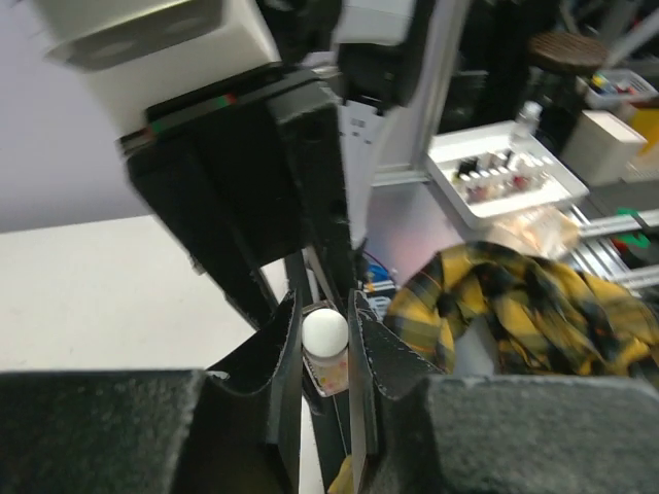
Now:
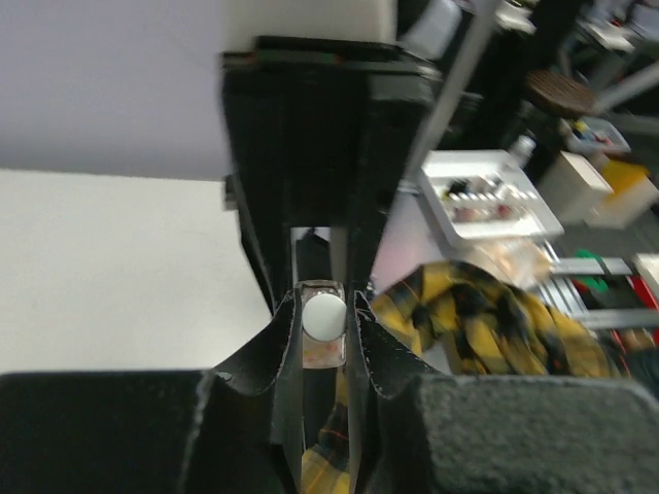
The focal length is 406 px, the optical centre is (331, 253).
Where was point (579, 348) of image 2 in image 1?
[621, 311]
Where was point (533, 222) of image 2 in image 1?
[556, 188]
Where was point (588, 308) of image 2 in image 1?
[630, 267]
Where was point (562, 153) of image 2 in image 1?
[584, 112]
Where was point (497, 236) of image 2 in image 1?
[517, 209]
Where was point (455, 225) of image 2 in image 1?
[471, 206]
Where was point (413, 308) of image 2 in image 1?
[437, 296]
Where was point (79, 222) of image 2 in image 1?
[104, 266]
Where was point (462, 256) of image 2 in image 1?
[482, 236]
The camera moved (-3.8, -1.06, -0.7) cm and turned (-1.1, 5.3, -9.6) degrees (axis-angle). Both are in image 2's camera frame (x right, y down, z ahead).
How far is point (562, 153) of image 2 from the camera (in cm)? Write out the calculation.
In image 1: (584, 112)
Lens distortion: small
Corrected for the turn = (584, 112) rotated by (1.1, -5.3, 9.6) degrees = (555, 150)
Parallax in x = 555 - 562 = -7 px, too small to triangulate
Estimated depth ~ 201.6 cm
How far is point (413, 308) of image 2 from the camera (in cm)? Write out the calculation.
In image 1: (437, 296)
Lens distortion: small
Corrected for the turn = (437, 296) rotated by (1.1, -5.3, 9.6) degrees = (390, 301)
Parallax in x = 390 - 413 = -23 px
Pixels from centre = 390 - 331 = 59 px
Depth = (focal length * move right - pixels from centre * move ahead) / parallax = (406 * (-3.8) - 59 * (-0.7)) / (-23) = (-1542.8 - (-41.3)) / (-23) = -1501.5 / (-23) = 65.3 cm
